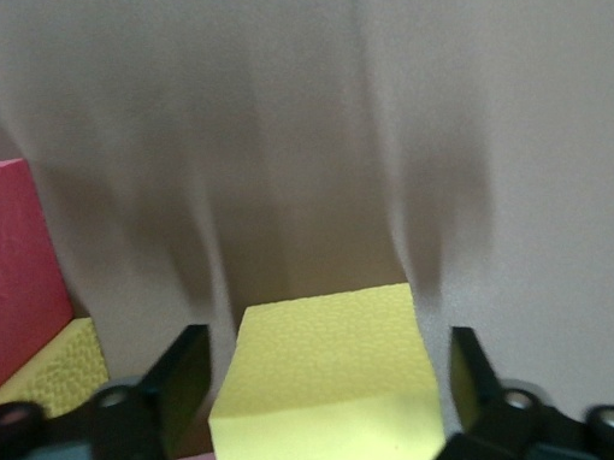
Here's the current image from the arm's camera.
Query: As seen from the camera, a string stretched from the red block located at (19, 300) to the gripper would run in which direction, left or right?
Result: Right
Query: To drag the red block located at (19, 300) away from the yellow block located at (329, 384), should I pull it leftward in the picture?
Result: Yes
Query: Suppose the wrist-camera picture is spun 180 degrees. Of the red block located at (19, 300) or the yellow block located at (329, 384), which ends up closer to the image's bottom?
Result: The red block
